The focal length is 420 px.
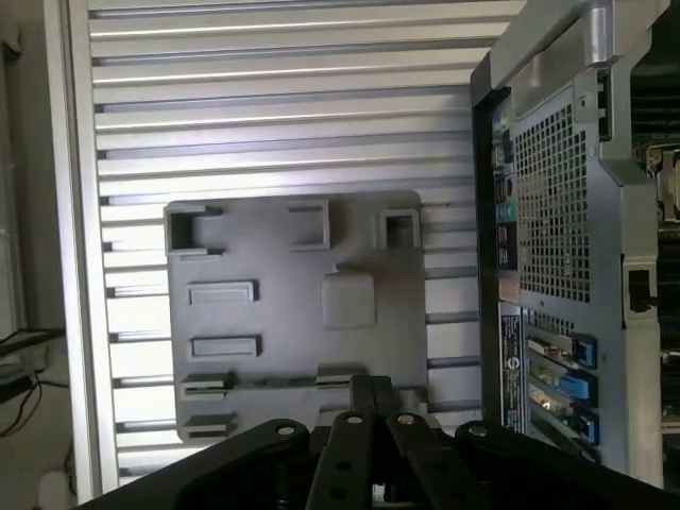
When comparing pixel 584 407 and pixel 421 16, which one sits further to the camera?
pixel 421 16

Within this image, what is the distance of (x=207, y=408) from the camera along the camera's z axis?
0.356m

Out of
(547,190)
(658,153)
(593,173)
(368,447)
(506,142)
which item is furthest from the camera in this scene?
(658,153)

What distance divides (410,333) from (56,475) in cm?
136.8

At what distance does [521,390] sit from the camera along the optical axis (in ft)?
1.140

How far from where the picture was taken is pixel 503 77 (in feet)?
0.942

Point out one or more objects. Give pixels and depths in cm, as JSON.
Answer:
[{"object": "flat grey plastic tray", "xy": [275, 308], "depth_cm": 35.4}]

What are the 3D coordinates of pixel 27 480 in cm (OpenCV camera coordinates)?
(-92.8, 65.7, 123.1)

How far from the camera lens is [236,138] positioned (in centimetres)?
36.3

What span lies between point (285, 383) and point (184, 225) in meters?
0.156

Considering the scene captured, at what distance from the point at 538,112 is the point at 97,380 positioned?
407 mm

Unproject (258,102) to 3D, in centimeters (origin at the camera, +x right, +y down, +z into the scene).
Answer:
(-7.0, -13.7, 36.3)

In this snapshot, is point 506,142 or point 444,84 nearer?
point 506,142

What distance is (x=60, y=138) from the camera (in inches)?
14.13

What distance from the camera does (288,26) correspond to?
0.363 metres

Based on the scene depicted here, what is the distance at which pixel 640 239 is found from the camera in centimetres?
19.4

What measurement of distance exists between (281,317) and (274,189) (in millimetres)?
110

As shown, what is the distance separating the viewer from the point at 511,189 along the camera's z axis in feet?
1.028
